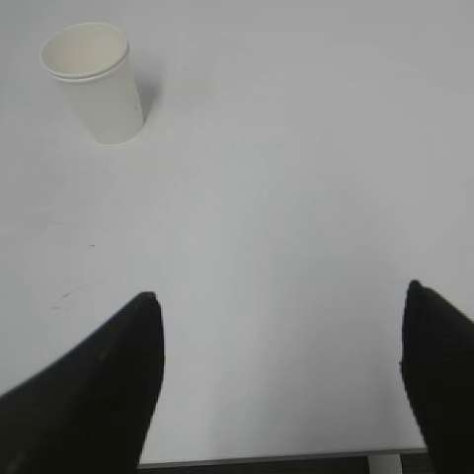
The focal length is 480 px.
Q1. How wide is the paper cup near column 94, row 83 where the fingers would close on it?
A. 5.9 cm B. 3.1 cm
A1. A

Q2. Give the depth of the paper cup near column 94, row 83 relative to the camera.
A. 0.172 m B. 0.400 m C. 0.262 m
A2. B

